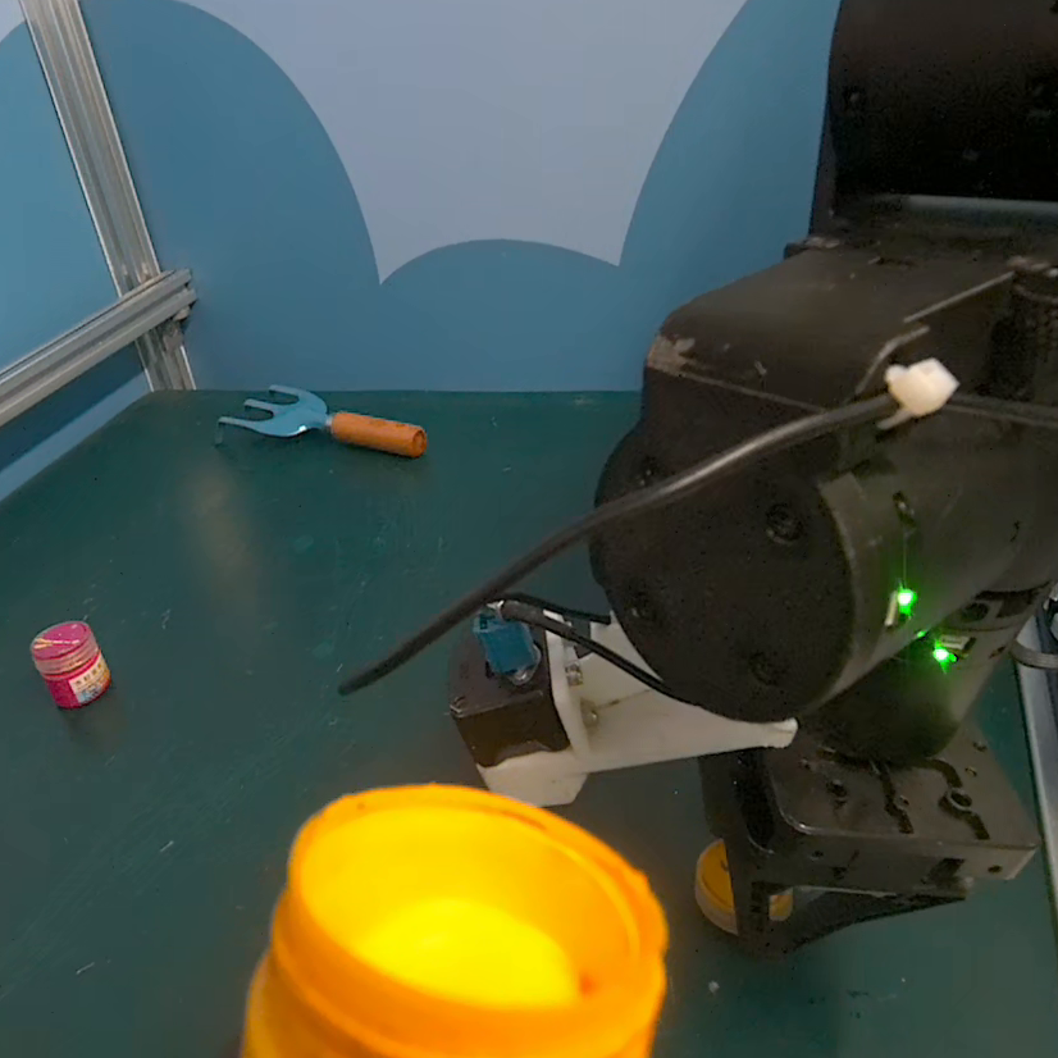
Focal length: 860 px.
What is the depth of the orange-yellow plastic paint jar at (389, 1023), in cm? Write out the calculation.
Actual size: about 2.9 cm
Edges: (247, 1011), (649, 1046)
Size in pixels = sqrt((649 - 247)^2 + (1046 - 1011)^2) = 404 px
Distance = focal length * actual size / size in pixels = 860 * 2.9 / 404 = 6.2 cm
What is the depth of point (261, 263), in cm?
76.8
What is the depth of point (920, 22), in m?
0.18
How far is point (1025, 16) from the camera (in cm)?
16.4
